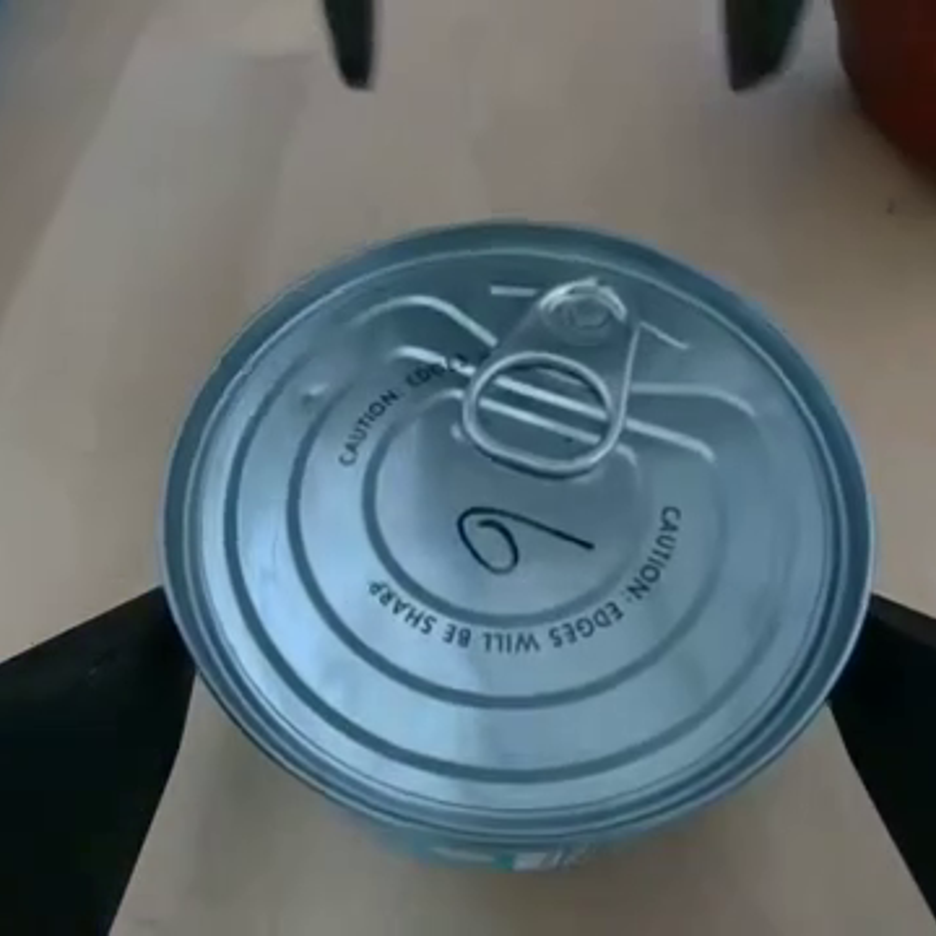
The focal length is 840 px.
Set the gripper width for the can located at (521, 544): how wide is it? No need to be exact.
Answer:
That'd be about 7 centimetres.
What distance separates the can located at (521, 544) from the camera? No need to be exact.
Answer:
It's roughly 9 centimetres from the lens.
